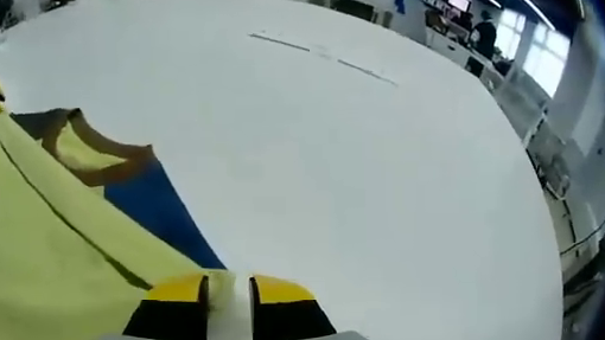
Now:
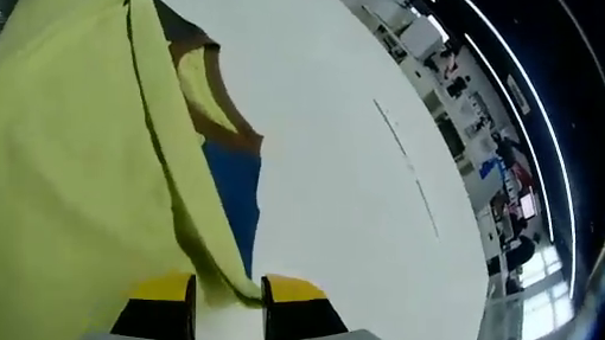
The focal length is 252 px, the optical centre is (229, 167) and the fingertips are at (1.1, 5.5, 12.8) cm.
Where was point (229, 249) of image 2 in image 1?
[176, 263]
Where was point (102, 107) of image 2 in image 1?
[20, 227]
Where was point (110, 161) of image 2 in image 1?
[46, 261]
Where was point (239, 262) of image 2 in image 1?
[192, 267]
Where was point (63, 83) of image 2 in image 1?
out of view
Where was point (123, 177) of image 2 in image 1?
[61, 265]
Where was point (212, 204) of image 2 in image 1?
[138, 237]
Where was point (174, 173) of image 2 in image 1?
[91, 235]
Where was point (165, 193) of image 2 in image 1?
[96, 254]
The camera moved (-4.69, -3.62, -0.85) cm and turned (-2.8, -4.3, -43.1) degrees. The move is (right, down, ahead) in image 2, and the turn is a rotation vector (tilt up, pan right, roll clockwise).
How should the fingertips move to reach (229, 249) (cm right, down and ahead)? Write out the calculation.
In image 1: (176, 263)
Lens distortion: too large to triangulate
Depth by eye ≈ 14.6 cm
Right of the camera ≈ 0.0 cm
Down from the camera ≈ 5.0 cm
From the fingertips = (right, down, depth) − fingertips = (0.0, 5.0, 14.6) − (1.1, 5.5, 12.8) = (-1.1, -0.5, 1.8) cm
Is that point where the fingertips would close? no
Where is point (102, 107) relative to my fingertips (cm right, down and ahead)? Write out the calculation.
In image 1: (20, 227)
Lens distortion: too large to triangulate
Depth by eye ≈ 16.0 cm
Right of the camera ≈ -9.1 cm
Down from the camera ≈ -4.3 cm
From the fingertips = (right, down, depth) − fingertips = (-9.1, -4.3, 16.0) − (1.1, 5.5, 12.8) = (-10.2, -9.8, 3.2) cm
Is that point where the fingertips would close? no
